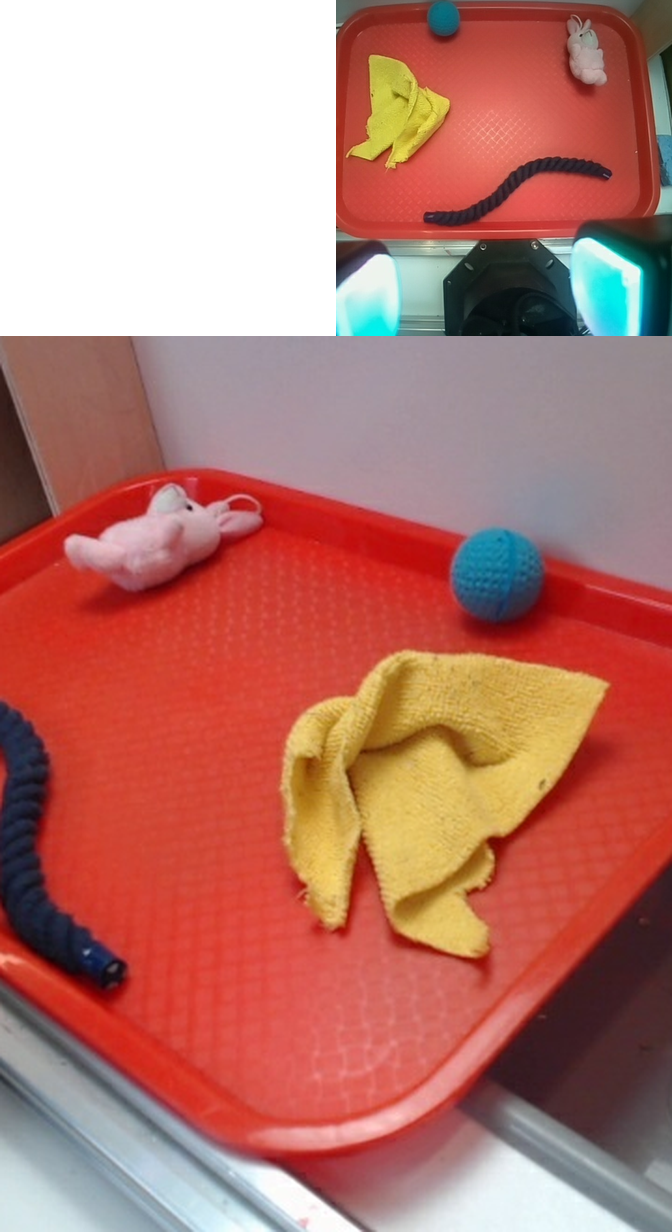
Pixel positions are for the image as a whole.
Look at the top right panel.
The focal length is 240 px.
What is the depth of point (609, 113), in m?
0.301
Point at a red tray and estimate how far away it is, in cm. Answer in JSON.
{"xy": [485, 228], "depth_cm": 27.2}
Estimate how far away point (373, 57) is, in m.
0.276
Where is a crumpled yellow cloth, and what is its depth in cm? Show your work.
Position in the image: (398, 117)
Edge pixels: (388, 169), (411, 72)
Size in pixels = √((411 - 388)² + (169 - 72)²) = 100 px
Physical size ≈ 11.5 cm
Distance from the camera = focal length × physical size / size in pixels = 240 × 11.5 / 100 = 27.6 cm
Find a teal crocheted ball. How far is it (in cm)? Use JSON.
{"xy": [444, 17], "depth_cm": 27.7}
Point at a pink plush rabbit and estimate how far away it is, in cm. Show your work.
Position in the image: (587, 53)
Edge pixels: (568, 53), (599, 48)
Size in pixels = √((599 - 568)² + (53 - 48)²) = 31 px
Physical size ≈ 3.7 cm
Distance from the camera = focal length × physical size / size in pixels = 240 × 3.7 / 31 = 28.6 cm
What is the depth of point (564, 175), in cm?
29.2
